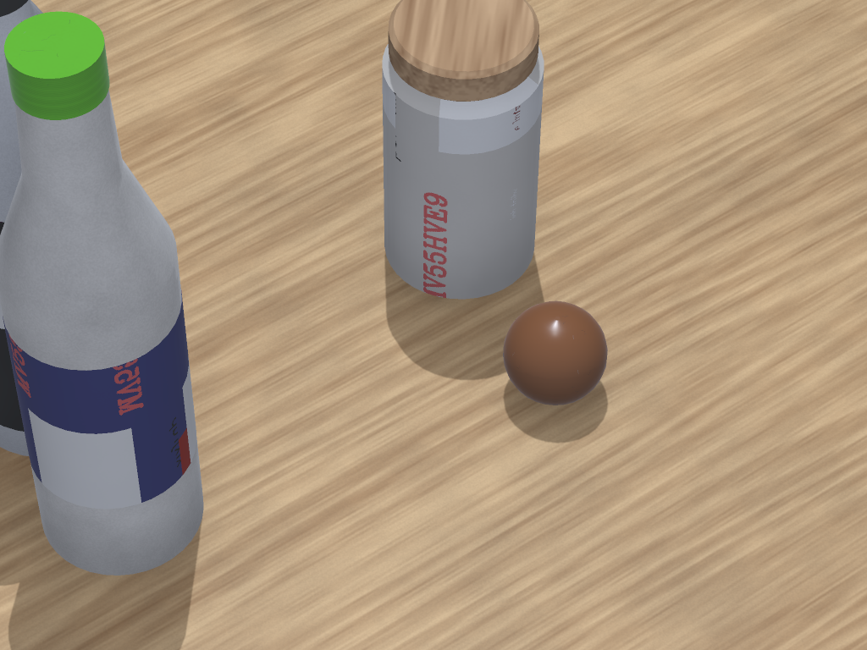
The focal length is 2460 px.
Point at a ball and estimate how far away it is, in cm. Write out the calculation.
Position in the image: (554, 353)
Opposite edges: (518, 316), (591, 389)
Apparent size = sqrt((591 - 518)^2 + (389 - 316)^2) = 103 px
Real size ≈ 3.9 cm
Distance = focal length * real size / apparent size = 2460 * 3.9 / 103 = 93.1 cm
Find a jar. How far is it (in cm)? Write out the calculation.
Position in the image: (461, 143)
Opposite edges: (383, 149), (538, 149)
Apparent size = 538 - 383 = 155 px
Real size ≈ 5.9 cm
Distance = focal length * real size / apparent size = 2460 * 5.9 / 155 = 93.6 cm
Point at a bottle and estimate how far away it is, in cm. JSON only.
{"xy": [94, 316], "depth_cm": 78.9}
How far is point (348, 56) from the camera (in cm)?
107.7
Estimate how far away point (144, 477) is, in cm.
85.5
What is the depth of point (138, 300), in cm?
79.3
